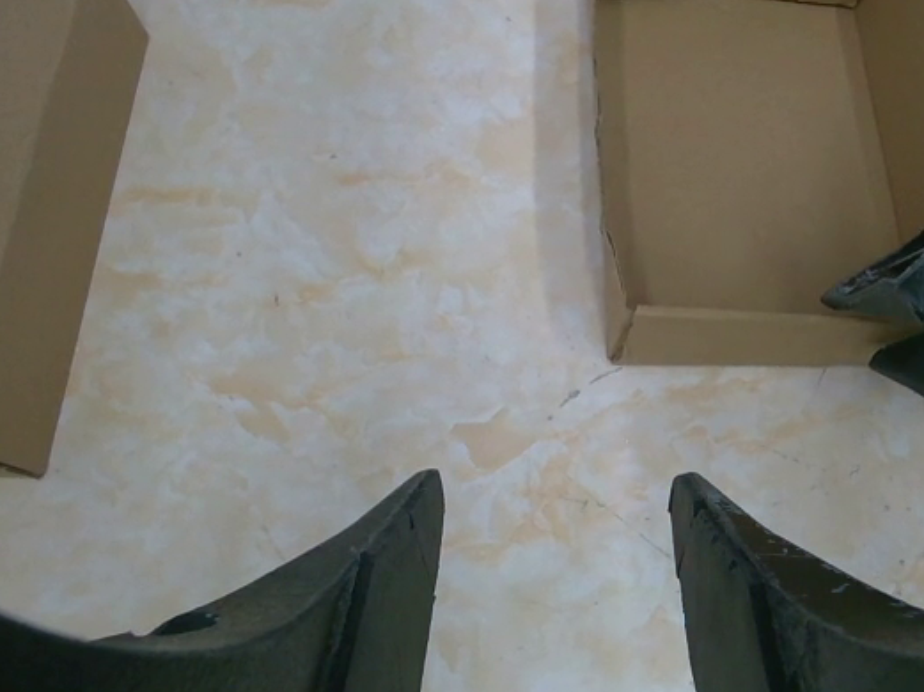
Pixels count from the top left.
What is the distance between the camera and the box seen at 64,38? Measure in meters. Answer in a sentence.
The camera is 0.326 meters from the box seen at 64,38.
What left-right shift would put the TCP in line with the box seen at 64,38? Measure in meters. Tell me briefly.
From here, 0.240 meters to the left.
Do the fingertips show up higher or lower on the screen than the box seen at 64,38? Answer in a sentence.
The fingertips are lower in the picture.
